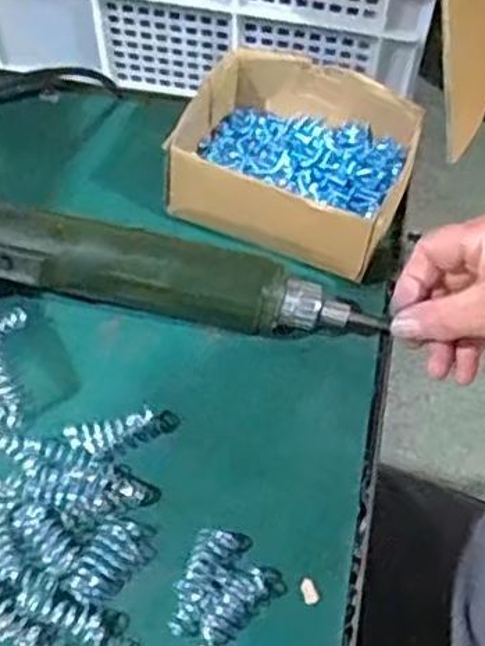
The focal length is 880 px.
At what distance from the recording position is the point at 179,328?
1.594 feet

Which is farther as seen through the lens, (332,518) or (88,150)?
(88,150)

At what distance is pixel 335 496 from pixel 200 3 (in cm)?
66.3

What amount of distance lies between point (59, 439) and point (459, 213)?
1176 mm

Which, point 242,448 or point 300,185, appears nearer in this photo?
point 242,448

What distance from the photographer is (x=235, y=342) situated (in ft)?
1.593

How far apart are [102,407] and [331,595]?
0.154 m

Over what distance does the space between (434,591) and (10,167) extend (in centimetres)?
39.5

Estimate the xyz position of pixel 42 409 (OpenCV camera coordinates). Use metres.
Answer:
(-0.106, 0.046, 0.463)

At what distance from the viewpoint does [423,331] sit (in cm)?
45.9

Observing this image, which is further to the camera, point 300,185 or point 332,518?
point 300,185

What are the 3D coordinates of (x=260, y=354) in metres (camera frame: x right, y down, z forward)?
(0.010, 0.019, 0.486)

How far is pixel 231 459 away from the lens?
0.460 metres

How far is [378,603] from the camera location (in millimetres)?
550

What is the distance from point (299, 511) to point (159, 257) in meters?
0.152

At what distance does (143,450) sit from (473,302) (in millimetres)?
183

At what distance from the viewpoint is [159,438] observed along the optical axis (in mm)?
457

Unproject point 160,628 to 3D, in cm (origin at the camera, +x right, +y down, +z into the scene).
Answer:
(-3.9, 14.5, 40.7)

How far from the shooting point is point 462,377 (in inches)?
18.83

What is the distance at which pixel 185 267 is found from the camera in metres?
0.466

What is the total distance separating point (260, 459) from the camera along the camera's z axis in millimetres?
463
